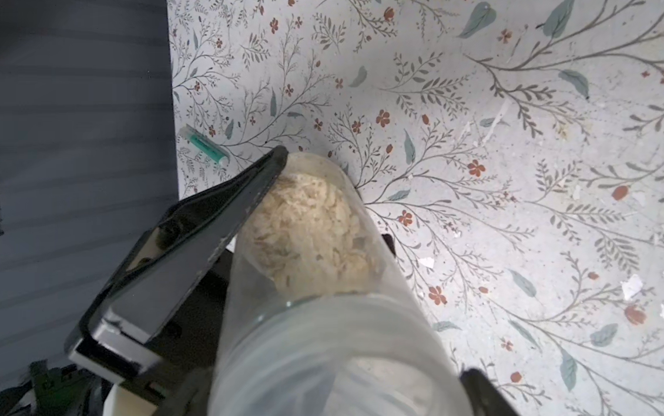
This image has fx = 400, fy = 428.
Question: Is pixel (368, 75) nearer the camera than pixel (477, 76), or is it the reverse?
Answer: pixel (477, 76)

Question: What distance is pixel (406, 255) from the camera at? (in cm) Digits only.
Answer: 40.5

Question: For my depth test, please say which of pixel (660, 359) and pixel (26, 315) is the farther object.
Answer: pixel (26, 315)

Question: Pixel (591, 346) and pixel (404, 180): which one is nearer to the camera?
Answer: pixel (591, 346)

